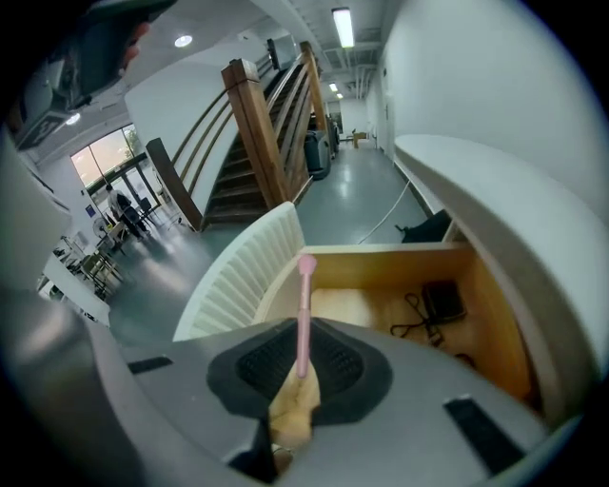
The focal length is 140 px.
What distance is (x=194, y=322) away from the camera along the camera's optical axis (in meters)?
0.081

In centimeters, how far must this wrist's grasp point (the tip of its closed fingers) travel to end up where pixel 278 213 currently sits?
11.2

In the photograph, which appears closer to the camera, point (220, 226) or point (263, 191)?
point (263, 191)

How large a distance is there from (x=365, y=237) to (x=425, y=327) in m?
1.008

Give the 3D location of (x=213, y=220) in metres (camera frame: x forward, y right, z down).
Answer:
(1.707, -1.215, -0.353)

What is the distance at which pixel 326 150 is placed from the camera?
207.0cm

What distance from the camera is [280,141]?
1121 millimetres

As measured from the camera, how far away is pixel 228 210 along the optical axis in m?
1.634

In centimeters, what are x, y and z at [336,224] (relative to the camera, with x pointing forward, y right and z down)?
(128.5, 28.7, -19.8)

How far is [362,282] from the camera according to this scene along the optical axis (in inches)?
9.09

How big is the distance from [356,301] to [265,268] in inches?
6.59

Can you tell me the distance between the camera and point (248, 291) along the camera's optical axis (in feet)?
0.481

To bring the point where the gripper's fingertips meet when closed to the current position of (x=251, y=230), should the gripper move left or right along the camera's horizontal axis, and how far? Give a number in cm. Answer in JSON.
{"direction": "left", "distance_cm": 5.0}

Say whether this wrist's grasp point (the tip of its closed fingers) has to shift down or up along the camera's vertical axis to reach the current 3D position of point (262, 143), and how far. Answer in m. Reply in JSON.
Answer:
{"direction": "up", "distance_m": 0.690}

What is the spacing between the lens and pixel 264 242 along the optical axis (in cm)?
15.7

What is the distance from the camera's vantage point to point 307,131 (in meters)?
1.738

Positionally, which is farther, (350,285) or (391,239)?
(391,239)

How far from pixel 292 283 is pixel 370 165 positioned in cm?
291.7

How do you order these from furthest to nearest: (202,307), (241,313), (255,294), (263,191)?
(263,191) > (255,294) > (241,313) > (202,307)

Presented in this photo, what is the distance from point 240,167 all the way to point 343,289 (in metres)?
2.163

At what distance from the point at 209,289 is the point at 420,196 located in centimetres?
181.0

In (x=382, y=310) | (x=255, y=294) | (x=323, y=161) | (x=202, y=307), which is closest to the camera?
(x=202, y=307)

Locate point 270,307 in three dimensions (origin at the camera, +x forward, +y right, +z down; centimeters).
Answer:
(16.3, -4.1, 7.4)

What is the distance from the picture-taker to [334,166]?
256.1 centimetres

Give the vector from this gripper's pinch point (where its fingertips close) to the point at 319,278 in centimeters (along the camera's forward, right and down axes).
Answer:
(13.6, 3.1, 0.1)

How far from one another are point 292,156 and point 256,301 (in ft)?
5.342

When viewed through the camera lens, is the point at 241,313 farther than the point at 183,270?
No
